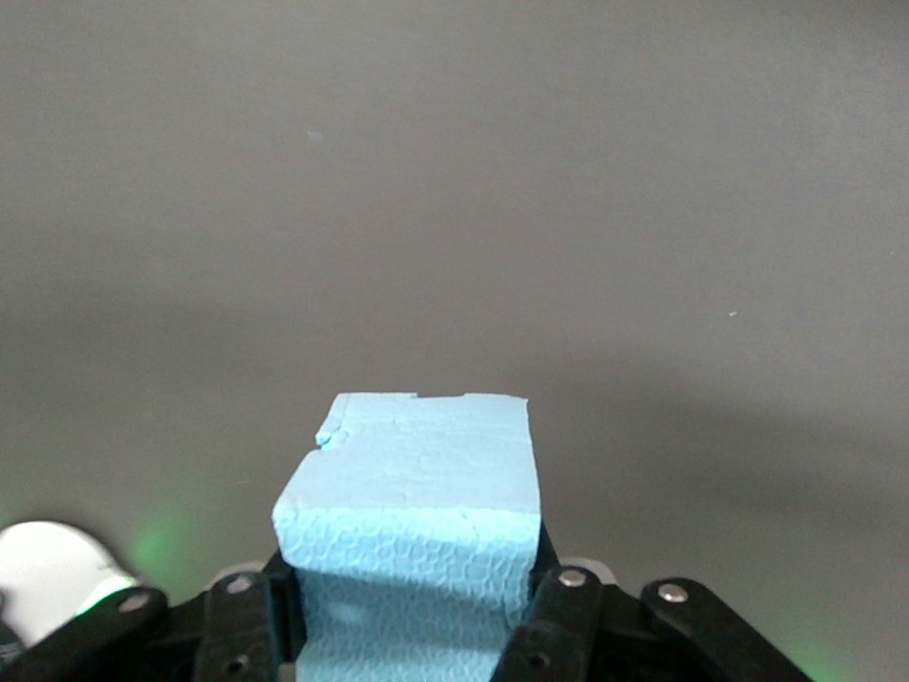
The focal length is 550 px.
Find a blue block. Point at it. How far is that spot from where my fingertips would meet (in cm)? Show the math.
Where the fingertips would meet: at (424, 555), depth ≈ 16.4 cm
Blue block: at (408, 519), depth ≈ 11.3 cm
Ahead = object depth − fingertip depth = 11.3 − 16.4 = -5.1 cm
Right of the fingertips ≈ 0.0 cm
Down from the fingertips ≈ -2.7 cm
Distance = √(ahead² + right² + down²) = √((-5.1)² + 0.0² + (-2.7)²) = 5.8 cm
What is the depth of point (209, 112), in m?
0.470
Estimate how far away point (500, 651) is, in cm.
12.5
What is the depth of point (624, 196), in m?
0.473
